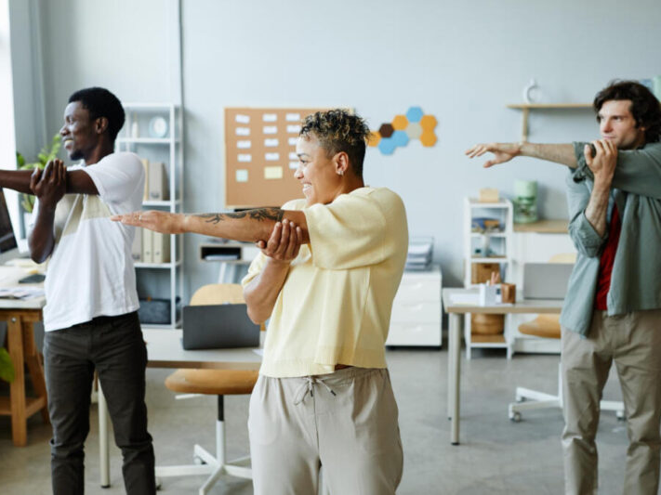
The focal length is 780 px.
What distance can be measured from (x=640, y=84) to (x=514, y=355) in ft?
10.8

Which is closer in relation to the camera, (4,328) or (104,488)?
(104,488)

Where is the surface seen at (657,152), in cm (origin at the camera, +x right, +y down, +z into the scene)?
(111, -32, 268)

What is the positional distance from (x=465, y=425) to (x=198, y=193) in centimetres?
305

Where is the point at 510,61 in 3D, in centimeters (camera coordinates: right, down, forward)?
(138, -143, 603)

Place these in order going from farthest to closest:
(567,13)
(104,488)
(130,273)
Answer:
1. (567,13)
2. (104,488)
3. (130,273)

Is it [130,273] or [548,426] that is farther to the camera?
[548,426]

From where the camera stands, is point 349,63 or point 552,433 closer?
point 552,433

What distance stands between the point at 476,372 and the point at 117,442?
10.2 ft

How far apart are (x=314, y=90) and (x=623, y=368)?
390 centimetres

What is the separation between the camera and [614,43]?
596 centimetres

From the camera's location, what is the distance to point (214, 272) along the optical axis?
6.36m

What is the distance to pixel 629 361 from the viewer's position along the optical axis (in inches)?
109

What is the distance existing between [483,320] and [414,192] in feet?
3.81

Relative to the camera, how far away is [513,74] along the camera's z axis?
19.8 feet

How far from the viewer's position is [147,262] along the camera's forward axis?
608cm

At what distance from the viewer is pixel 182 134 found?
6.24 m

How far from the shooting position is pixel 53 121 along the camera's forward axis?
6183 mm

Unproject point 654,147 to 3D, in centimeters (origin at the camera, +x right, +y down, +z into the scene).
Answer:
(111, -34, 271)

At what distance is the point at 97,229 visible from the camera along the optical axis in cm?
258

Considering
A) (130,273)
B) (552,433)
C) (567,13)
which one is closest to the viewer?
(130,273)

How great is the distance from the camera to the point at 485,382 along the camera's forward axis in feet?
16.7

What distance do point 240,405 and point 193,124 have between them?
260 centimetres
